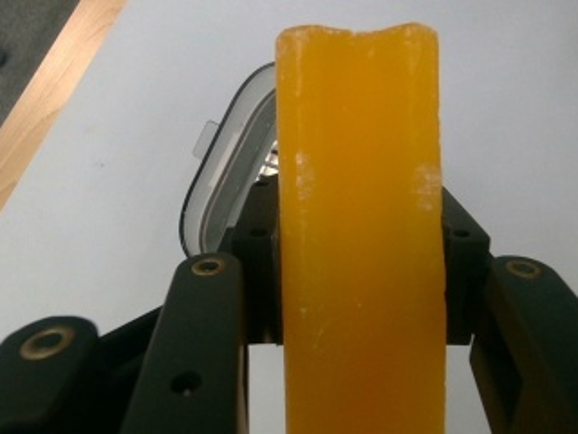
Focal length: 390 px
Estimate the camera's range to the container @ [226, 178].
21.5 cm
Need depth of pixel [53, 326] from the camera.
6.6 cm
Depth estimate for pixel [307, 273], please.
8.0 cm
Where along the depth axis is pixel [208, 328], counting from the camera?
6.2 cm
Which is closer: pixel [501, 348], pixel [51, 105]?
pixel [501, 348]
